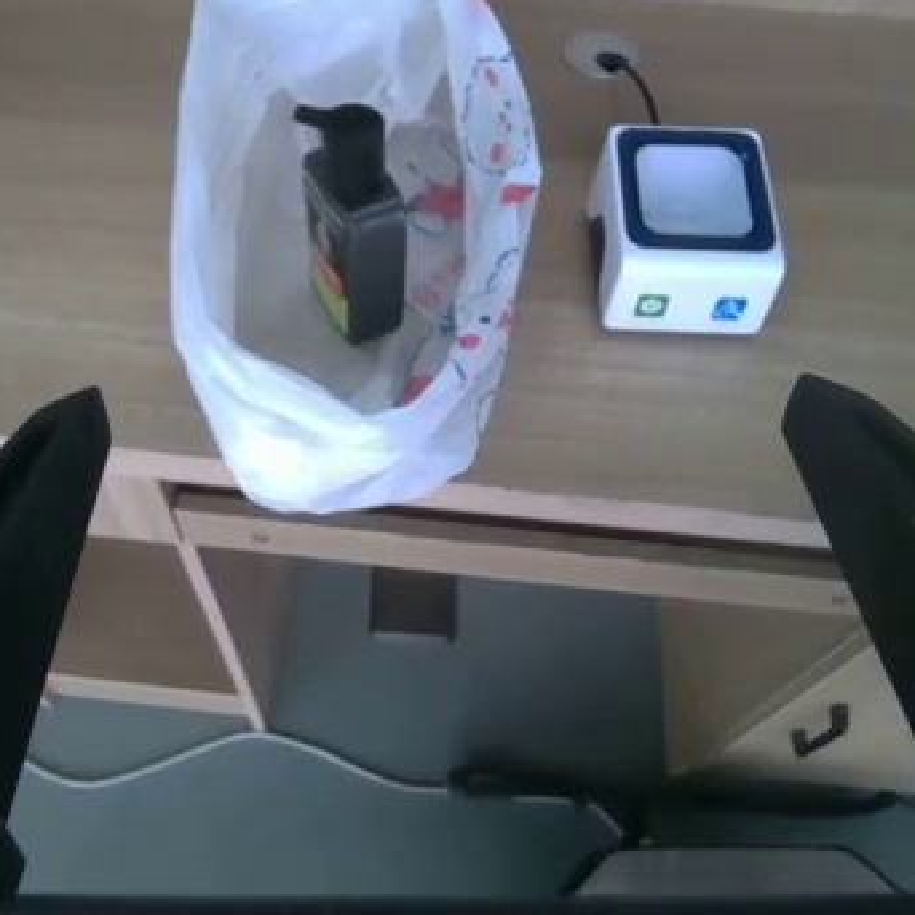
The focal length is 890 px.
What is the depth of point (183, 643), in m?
1.056
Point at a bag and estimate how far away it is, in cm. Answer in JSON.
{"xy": [346, 421], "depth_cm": 40.0}
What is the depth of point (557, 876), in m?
1.036
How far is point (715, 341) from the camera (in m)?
0.535
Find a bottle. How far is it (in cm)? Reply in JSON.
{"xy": [357, 220], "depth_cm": 45.0}
